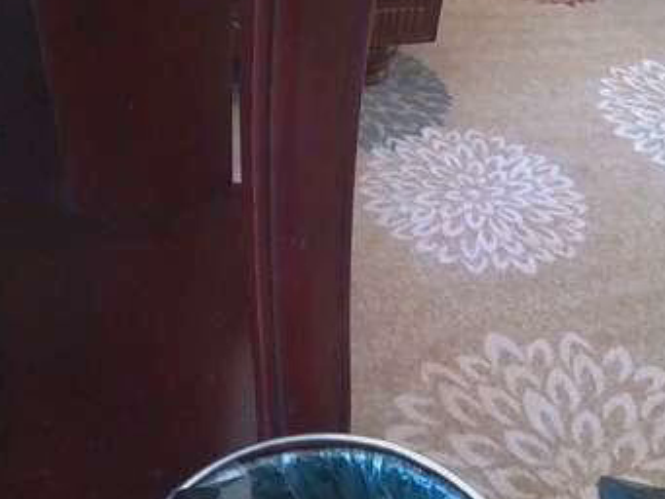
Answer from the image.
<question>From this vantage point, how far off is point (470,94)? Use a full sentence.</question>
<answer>The depth of point (470,94) is 128.1 cm.</answer>
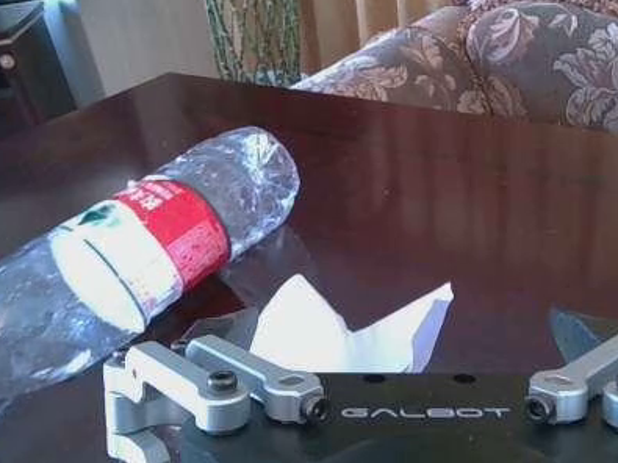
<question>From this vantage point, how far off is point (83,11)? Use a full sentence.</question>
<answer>The depth of point (83,11) is 240.6 cm.</answer>
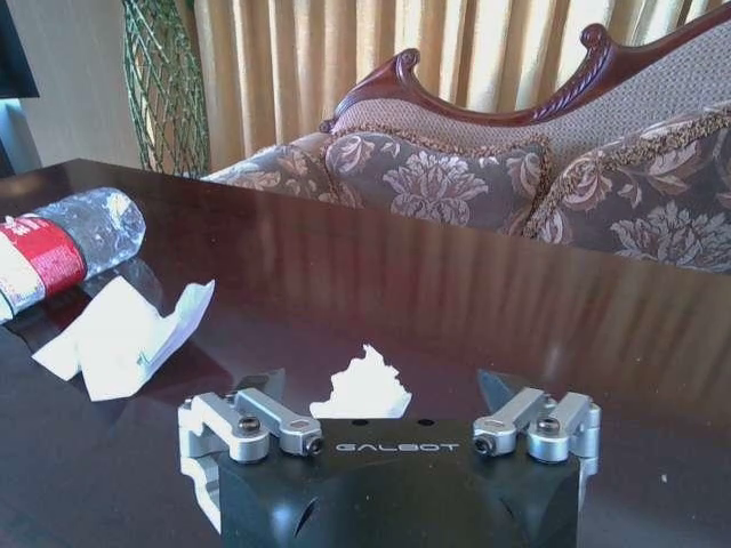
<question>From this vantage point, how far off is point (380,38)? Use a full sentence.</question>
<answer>The depth of point (380,38) is 203.1 cm.</answer>
